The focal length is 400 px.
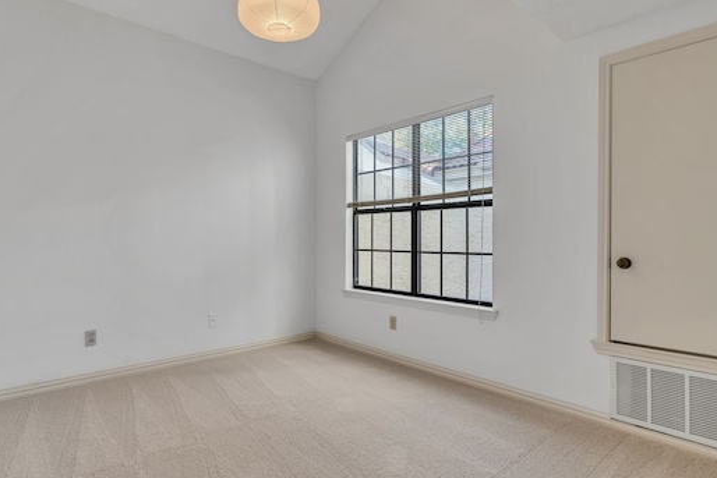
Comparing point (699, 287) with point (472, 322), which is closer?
point (699, 287)

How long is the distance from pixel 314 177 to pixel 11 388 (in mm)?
3081

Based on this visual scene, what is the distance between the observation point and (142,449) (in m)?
2.00

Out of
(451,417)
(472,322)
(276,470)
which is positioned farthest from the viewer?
(472,322)

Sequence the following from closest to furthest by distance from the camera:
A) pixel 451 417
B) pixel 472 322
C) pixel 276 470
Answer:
pixel 276 470
pixel 451 417
pixel 472 322

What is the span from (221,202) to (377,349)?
6.45ft

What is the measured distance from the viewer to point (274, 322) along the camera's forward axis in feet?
13.1

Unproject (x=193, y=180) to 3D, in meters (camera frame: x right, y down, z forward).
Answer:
(-1.46, -0.51, 3.43)

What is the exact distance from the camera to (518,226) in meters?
2.78

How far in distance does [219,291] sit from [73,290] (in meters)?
1.15

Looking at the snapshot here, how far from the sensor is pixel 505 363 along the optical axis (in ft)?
9.30

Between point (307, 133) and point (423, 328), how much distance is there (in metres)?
2.35

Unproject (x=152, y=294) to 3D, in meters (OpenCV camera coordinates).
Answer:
(-1.71, 0.46, 3.20)

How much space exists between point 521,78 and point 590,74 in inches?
16.2

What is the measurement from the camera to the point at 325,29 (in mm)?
3697

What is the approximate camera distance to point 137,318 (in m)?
3.12

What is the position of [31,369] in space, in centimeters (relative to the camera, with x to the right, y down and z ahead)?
(-229, 92, 263)

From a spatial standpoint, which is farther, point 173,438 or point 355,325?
point 355,325

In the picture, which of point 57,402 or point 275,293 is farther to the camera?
point 275,293

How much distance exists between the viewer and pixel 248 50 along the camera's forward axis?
12.0 ft

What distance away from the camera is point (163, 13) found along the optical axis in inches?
122

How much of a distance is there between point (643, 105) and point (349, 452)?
242 cm

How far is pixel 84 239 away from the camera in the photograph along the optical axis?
113 inches
